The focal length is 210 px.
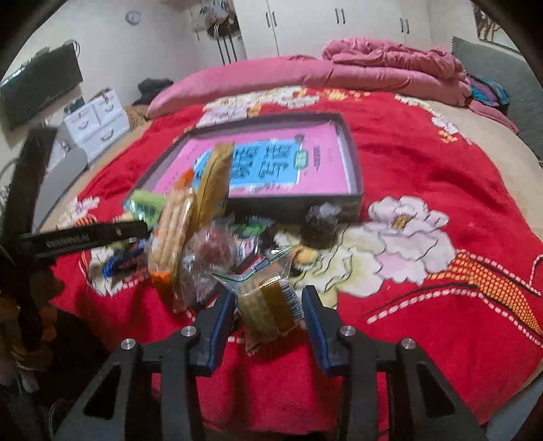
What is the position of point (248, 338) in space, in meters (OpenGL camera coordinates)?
(-0.013, -0.064, -0.122)

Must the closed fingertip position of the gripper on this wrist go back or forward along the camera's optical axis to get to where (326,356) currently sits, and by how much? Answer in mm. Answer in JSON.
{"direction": "back", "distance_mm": 63}

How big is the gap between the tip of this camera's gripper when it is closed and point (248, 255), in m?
0.04

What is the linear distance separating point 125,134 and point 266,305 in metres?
1.86

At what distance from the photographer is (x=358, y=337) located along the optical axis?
7.0cm

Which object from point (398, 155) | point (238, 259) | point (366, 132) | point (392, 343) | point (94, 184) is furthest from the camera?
point (94, 184)

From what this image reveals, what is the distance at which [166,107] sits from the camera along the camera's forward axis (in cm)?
68.8

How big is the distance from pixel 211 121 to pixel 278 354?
50.3 cm

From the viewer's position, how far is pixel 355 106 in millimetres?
346

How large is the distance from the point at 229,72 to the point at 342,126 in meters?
0.61

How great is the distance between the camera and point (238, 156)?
30.6cm

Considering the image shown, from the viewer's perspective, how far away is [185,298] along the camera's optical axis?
0.14 m

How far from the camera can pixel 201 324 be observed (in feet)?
0.27

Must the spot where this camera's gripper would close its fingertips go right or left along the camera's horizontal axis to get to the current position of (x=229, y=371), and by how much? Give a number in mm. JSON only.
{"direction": "left", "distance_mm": 30}

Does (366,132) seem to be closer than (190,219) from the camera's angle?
No

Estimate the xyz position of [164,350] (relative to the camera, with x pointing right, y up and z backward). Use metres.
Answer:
(-0.039, -0.042, -0.063)

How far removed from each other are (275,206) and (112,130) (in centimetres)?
174.5

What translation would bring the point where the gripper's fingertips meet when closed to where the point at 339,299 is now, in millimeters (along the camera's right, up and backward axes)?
(50, -8, -11)

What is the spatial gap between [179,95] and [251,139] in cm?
60.3

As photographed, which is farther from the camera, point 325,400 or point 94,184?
point 94,184

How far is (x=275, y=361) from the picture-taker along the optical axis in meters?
0.12

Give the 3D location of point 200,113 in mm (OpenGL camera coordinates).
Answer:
(-205, 370, -516)

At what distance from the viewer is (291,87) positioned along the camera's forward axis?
50.4 cm

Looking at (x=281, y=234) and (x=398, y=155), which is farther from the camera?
(x=398, y=155)

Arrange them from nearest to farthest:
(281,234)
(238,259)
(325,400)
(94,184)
(325,400), (238,259), (281,234), (94,184)

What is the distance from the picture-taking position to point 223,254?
15.1cm

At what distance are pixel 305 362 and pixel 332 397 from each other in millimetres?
33
